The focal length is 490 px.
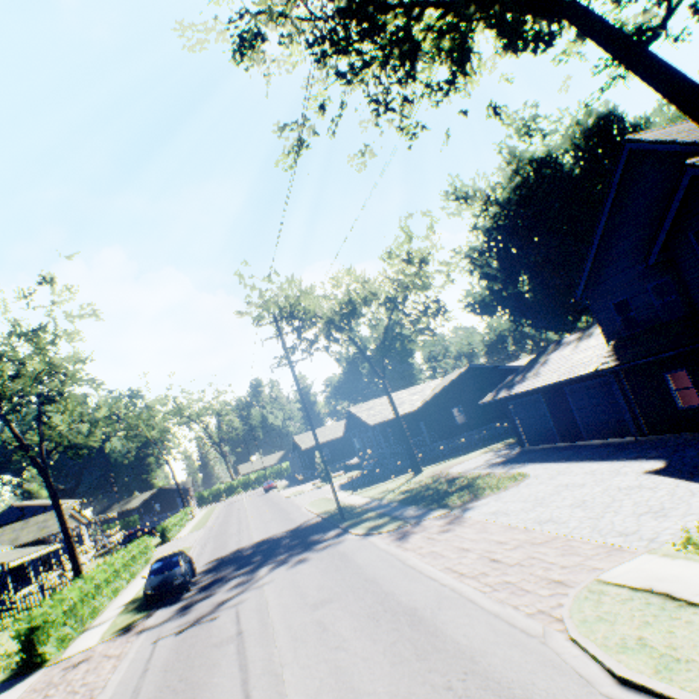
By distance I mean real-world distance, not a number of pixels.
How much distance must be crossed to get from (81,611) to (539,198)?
52.7 m

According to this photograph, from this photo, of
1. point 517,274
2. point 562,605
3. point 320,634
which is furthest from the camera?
point 517,274

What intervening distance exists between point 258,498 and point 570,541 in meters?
57.0

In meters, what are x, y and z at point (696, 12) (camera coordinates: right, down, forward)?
(5.55, -5.40, 9.04)

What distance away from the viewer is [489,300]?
195 feet

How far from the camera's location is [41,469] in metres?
31.2

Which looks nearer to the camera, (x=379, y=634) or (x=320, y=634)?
(x=379, y=634)

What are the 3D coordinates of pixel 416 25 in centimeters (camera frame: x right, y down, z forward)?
(168, -865, 1413)

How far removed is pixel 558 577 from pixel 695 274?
12619 mm

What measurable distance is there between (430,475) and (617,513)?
19.5m

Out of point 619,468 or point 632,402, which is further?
point 632,402

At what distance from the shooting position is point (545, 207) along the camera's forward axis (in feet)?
184

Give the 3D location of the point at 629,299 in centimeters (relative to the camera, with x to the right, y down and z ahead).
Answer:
(1149, -194, 2196)

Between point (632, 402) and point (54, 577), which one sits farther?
point (54, 577)

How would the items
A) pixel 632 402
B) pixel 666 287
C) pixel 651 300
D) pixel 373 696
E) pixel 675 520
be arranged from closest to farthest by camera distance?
pixel 373 696
pixel 675 520
pixel 651 300
pixel 632 402
pixel 666 287

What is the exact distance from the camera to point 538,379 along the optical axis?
92.2 feet

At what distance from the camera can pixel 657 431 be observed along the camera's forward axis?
73.6 feet

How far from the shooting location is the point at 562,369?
26736 millimetres

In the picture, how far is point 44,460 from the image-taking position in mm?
31857

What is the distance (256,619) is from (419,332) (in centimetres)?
2529

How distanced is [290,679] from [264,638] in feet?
9.78

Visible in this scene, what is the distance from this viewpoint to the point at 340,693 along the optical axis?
8.27 m

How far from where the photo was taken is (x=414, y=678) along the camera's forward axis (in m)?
8.11
